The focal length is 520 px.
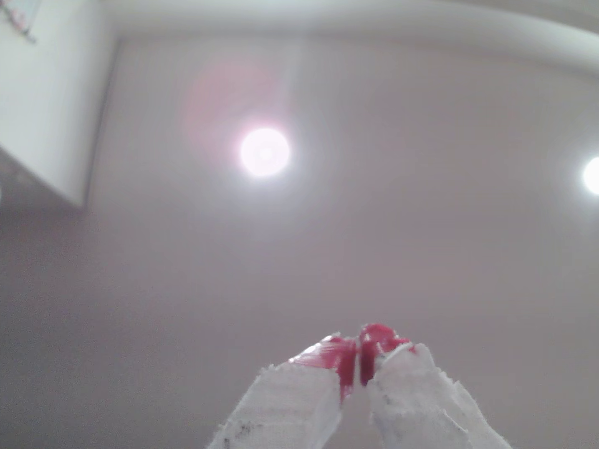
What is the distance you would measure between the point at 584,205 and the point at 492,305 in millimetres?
308

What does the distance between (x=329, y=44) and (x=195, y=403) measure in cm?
74.1

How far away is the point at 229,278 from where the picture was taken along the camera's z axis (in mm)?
903

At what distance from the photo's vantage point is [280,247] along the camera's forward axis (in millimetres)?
913

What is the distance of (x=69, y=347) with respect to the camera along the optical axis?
0.882 metres

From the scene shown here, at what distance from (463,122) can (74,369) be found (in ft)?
2.961

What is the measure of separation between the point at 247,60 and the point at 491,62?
51.1 cm

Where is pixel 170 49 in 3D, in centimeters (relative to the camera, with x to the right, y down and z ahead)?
(-27.0, -36.7, 98.8)

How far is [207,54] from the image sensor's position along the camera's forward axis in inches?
38.72

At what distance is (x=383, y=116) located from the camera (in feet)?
3.143

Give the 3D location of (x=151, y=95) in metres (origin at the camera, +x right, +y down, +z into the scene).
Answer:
(-0.298, -0.259, 0.968)

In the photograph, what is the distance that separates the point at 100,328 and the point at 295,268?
387mm

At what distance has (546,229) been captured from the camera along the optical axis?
0.918 metres

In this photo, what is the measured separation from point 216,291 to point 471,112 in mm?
600

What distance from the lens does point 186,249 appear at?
914mm

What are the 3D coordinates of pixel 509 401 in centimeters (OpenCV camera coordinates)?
(39.7, 33.7, 85.8)

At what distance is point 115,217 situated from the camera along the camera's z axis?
0.925m

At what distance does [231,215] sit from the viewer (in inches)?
36.39
